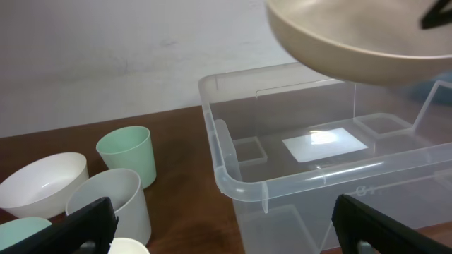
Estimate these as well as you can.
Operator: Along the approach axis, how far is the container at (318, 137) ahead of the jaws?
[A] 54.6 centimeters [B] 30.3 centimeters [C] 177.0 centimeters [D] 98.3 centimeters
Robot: [B]
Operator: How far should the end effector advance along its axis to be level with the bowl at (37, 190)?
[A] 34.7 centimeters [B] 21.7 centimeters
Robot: [B]
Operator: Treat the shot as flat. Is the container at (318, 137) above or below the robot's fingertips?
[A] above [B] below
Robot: [A]
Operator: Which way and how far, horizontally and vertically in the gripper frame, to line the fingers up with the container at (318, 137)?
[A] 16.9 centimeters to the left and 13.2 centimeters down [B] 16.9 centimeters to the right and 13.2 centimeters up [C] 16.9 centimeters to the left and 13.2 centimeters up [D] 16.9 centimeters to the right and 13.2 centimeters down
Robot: [D]
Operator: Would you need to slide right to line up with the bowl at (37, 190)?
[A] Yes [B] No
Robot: [B]
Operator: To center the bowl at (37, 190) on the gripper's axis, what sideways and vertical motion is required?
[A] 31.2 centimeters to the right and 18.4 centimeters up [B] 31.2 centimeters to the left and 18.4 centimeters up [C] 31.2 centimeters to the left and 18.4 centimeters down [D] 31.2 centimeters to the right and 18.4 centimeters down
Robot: [C]
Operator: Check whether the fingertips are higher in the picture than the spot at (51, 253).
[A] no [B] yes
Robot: [B]
